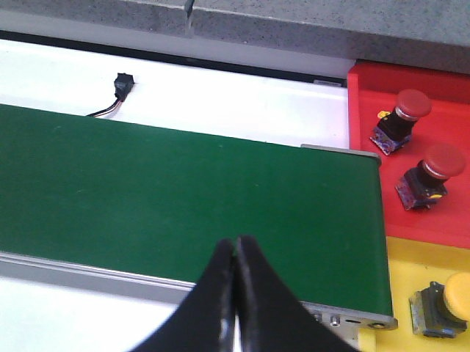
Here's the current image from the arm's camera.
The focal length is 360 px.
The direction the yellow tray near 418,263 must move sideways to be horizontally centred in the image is left.
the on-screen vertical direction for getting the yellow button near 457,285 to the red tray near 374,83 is up
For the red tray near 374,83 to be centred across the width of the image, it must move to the left.
